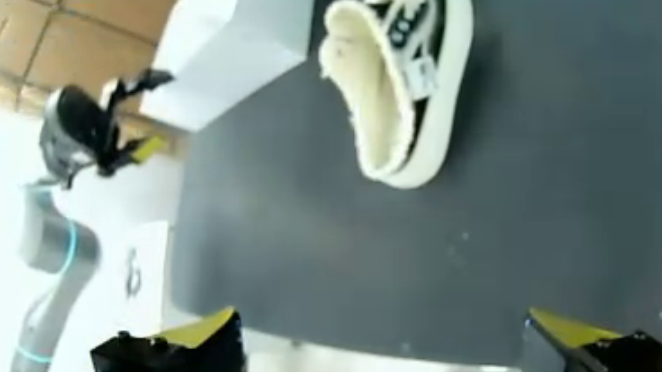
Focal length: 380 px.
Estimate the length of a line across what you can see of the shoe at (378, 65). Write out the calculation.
Physical size ≈ 14.1 cm
Endpoints: (319, 52), (459, 83)
Size in pixels = √((459 − 319)² + (83 − 52)²) = 143 px
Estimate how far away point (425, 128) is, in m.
0.339
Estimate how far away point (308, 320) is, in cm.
42.1
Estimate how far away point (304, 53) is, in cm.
55.2
